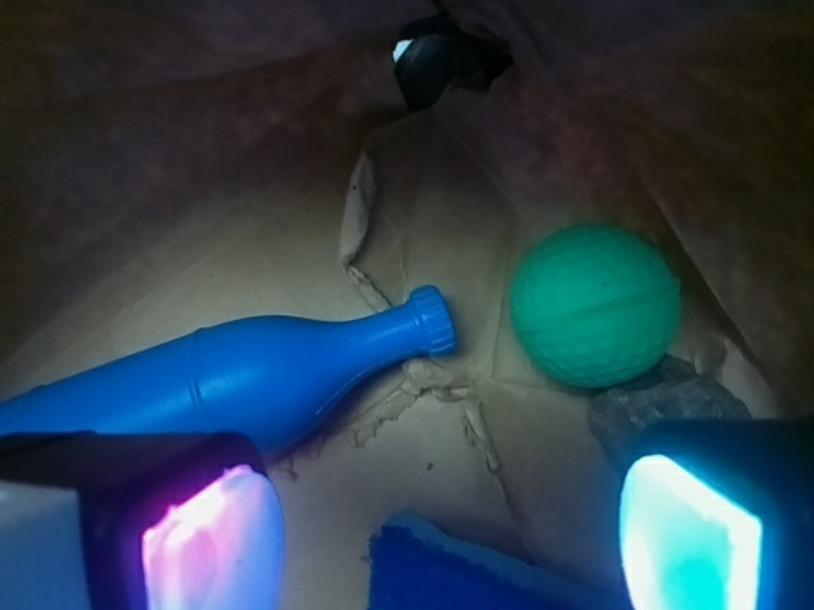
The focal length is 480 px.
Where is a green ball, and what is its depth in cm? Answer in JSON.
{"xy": [593, 305], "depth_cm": 10.5}
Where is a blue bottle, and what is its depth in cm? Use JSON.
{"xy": [243, 376], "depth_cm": 10.5}
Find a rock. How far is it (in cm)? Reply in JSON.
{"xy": [662, 404], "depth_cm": 10.4}
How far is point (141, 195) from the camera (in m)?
0.12
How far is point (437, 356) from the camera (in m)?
0.13
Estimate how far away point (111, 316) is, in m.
0.13
